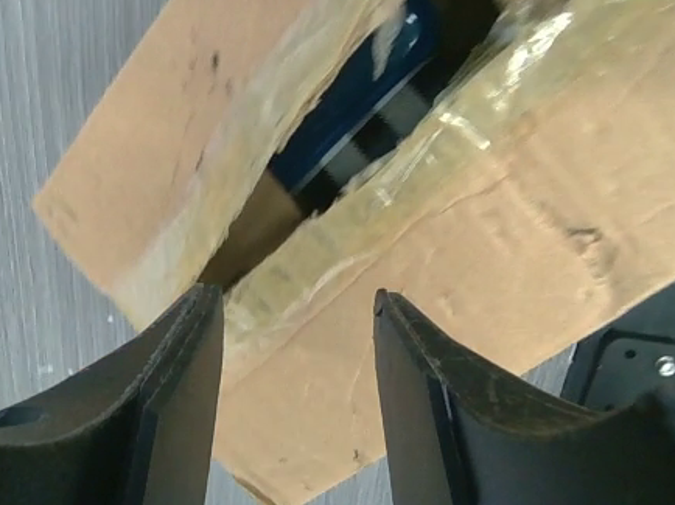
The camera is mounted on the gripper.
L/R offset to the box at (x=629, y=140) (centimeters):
9 to the right
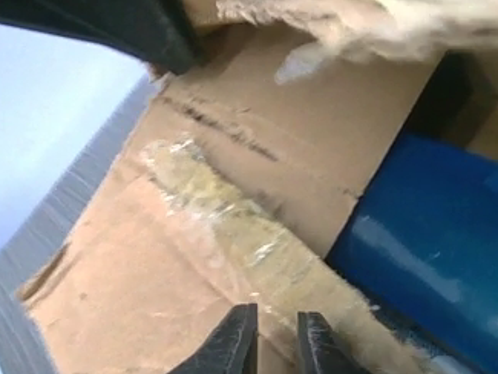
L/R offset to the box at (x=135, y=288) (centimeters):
4 to the left
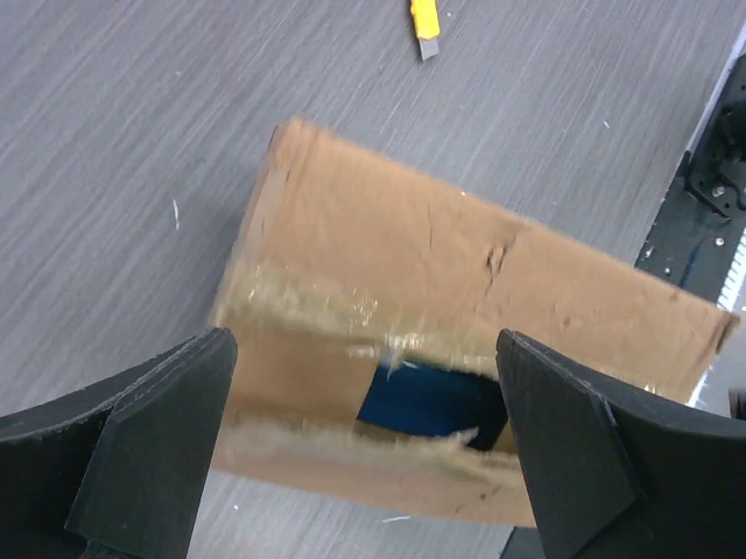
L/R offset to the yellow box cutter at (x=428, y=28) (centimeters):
6 to the right
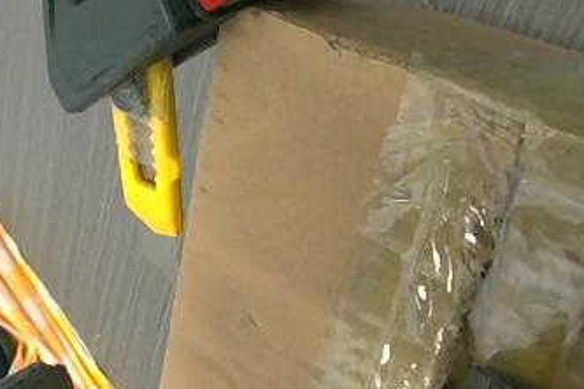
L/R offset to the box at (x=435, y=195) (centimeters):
3 to the right
